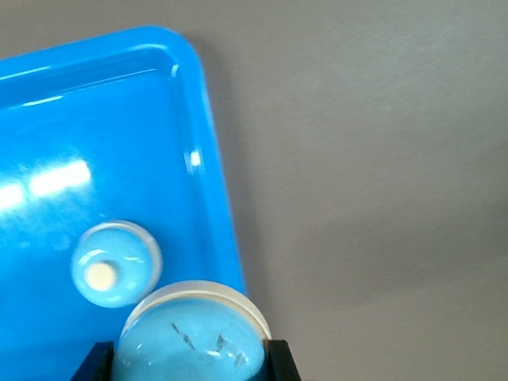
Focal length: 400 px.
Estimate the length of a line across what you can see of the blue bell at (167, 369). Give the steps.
Physical span ≈ 5.4 cm
Endpoints: (112, 369), (266, 369)
Span in pixels = 266 - 112 = 154 px
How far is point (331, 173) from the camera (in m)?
0.289
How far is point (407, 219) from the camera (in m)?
0.289
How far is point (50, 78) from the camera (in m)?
0.275
